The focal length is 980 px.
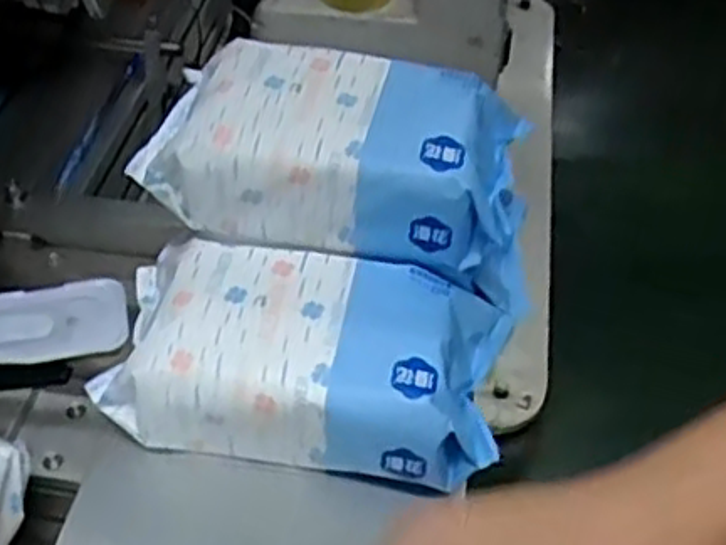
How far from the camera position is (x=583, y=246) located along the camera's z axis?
203.5cm

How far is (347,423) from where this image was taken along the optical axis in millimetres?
435

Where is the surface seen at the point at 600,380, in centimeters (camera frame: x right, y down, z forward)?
(42.3, 19.3, 175.5)

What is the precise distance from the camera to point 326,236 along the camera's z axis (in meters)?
0.486

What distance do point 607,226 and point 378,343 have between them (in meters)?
1.683

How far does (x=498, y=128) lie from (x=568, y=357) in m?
1.279

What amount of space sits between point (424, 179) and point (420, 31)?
63.4 cm

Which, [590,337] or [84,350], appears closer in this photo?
[84,350]

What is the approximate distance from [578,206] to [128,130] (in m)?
1.388

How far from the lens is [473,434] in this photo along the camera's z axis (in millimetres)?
440

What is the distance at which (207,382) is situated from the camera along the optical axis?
43.6 cm

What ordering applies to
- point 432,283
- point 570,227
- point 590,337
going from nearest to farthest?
point 432,283
point 590,337
point 570,227

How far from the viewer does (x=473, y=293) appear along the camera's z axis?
0.499m

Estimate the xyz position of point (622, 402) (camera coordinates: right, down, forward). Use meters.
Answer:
(0.456, 0.229, 1.734)

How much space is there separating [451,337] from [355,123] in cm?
11.1

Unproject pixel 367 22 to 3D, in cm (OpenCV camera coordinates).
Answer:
(0.4, -27.0, 105.9)

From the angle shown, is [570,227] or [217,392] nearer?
[217,392]

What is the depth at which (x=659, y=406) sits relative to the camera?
176.1 centimetres

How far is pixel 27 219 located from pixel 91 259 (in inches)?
1.93

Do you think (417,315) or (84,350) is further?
(84,350)

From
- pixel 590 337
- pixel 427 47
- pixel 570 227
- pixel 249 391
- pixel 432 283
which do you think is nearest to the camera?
pixel 249 391

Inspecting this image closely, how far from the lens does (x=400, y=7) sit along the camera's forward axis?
42.11 inches

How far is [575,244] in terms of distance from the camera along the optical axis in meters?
2.024
